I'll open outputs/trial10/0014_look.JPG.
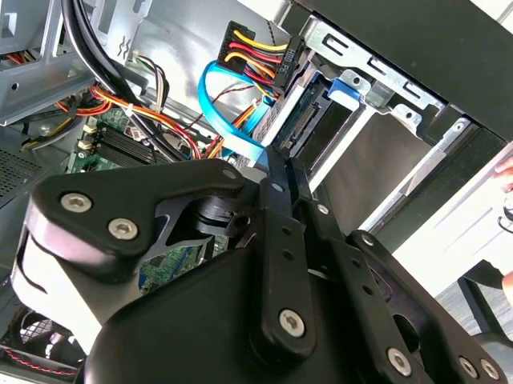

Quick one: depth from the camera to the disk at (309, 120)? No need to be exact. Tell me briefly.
Maybe 7 inches.

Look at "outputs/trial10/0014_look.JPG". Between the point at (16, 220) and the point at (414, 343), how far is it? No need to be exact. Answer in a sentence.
That's roughly 14 inches.

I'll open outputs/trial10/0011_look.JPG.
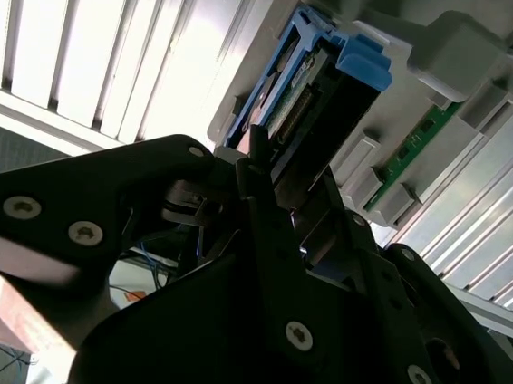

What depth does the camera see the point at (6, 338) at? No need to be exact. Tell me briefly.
Estimated at 3 inches.

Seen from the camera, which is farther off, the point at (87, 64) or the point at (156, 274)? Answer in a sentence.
The point at (156, 274), it's more distant.

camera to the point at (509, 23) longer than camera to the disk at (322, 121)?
yes

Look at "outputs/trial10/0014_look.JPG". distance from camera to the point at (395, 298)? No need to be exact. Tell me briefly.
4 inches, roughly.

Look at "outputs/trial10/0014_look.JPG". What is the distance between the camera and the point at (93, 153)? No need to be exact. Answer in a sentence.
The camera is 13 inches from the point at (93, 153).

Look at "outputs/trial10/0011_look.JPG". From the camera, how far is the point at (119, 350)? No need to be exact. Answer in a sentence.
It's 2 inches away.

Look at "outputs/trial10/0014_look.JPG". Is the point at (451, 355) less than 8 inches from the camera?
yes

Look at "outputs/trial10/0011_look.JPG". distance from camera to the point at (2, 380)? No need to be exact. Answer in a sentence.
The camera is 73 inches from the point at (2, 380).

